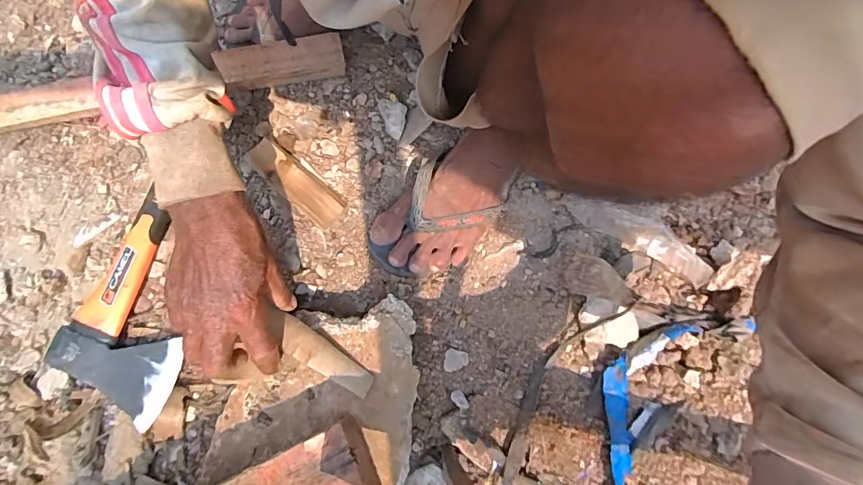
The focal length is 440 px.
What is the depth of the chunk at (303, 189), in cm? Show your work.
Endpoints: (255, 145), (337, 220)
Actual size ≈ 13.2 cm
Size in the image = sqrt((337 - 255)^2 + (220 - 145)^2) = 111 px
Depth = focal length * actual size / size in the image = 440 * 13.2 / 111 = 52.3 cm
